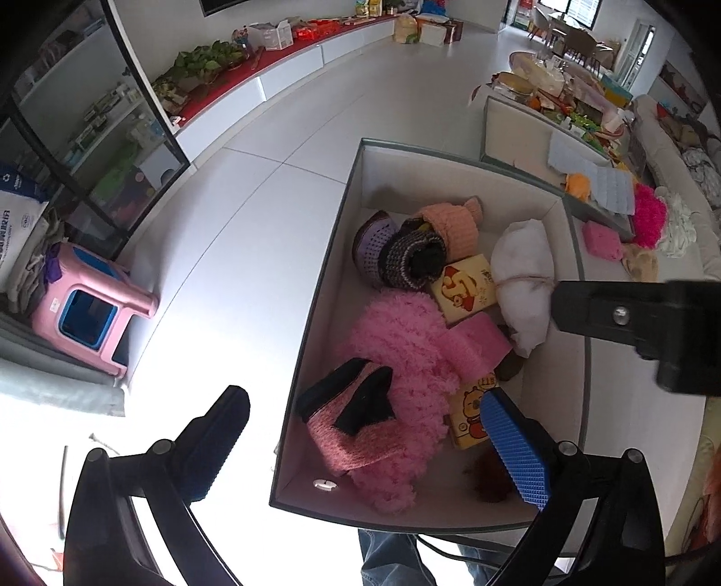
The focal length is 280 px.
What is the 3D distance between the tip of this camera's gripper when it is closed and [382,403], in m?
0.038

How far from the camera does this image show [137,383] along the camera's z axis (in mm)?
773

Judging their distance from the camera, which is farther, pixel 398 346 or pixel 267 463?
pixel 267 463

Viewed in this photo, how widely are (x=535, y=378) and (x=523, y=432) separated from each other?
0.178 meters

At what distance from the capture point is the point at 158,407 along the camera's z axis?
75.2cm

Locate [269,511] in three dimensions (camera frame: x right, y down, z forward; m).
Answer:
(-0.292, 0.633, 0.668)

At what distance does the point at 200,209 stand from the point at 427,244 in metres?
1.151

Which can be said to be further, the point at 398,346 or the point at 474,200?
the point at 474,200

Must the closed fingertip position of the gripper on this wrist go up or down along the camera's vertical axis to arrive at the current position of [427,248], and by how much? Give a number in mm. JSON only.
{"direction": "up", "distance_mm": 83}

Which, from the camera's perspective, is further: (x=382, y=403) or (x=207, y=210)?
(x=207, y=210)

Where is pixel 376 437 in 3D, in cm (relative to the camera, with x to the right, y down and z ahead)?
(0.7, 7.0, 14.2)

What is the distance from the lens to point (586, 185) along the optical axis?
284mm

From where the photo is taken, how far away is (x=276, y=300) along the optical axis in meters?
0.877

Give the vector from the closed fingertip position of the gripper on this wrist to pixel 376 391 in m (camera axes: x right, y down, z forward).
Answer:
(0.008, 0.014, 0.030)

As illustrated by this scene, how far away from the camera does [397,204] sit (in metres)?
0.277

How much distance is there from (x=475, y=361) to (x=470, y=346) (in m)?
0.011

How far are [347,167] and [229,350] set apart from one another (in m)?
0.846

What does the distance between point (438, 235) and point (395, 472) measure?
182mm

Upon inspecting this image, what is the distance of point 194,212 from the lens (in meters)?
0.997

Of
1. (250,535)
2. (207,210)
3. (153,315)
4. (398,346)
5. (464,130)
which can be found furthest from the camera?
(207,210)

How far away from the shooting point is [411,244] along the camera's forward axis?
0.203 m

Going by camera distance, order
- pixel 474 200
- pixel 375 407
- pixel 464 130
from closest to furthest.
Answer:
pixel 375 407
pixel 474 200
pixel 464 130

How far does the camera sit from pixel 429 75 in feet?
4.539

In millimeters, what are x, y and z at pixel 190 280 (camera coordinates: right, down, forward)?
(-645, -107, 899)

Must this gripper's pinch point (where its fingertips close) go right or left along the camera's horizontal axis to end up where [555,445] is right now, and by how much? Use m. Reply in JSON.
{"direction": "right", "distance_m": 0.058}

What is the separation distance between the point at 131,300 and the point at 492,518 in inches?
43.46

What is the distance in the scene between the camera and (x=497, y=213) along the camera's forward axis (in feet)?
0.872
